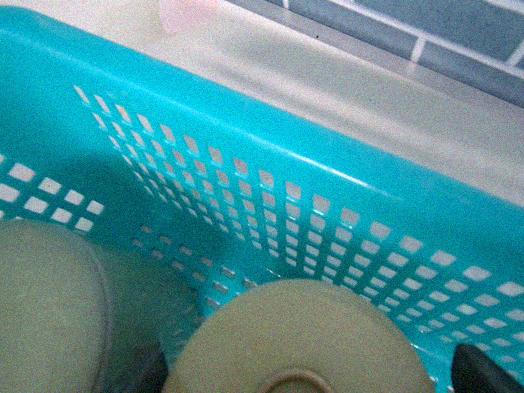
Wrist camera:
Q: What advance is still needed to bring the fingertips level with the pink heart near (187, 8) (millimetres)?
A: Roughly 250 mm.
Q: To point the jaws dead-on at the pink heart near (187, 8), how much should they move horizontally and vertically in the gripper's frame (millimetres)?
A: 108 mm left and 99 mm up.
